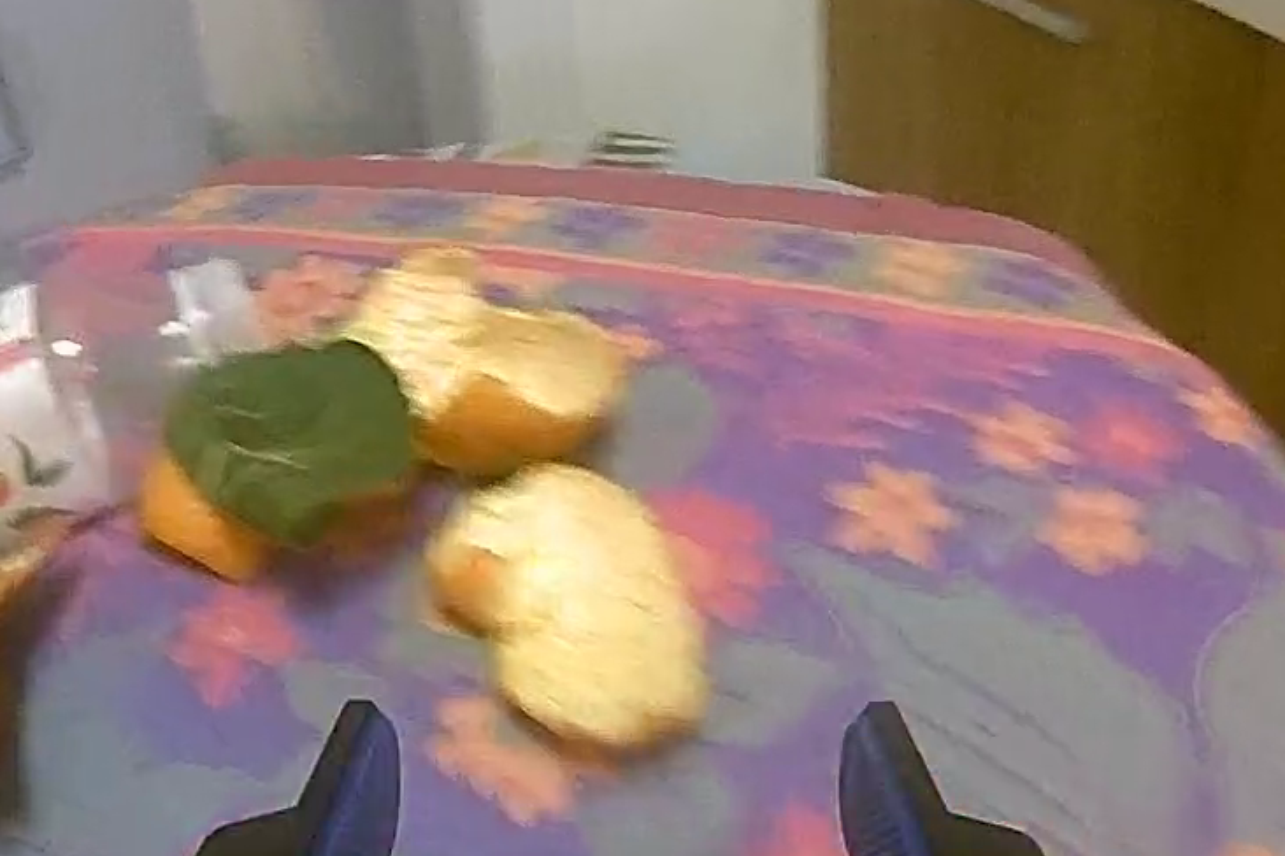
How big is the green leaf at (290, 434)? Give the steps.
Physical span ≈ 5.4 cm
Edges: (201, 492), (391, 369)
Apparent span = √((391 - 201)² + (492 - 369)²) = 226 px
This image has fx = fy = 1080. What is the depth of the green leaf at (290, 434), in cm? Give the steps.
Depth = focal length × physical span / apparent span = 1080 × 5.4 / 226 = 25.8 cm
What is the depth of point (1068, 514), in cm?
24.5
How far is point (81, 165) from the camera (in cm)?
189.6
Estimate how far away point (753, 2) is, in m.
0.717
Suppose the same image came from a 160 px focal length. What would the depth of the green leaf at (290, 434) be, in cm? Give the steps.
Depth = focal length × physical span / apparent span = 160 × 5.4 / 226 = 3.8 cm
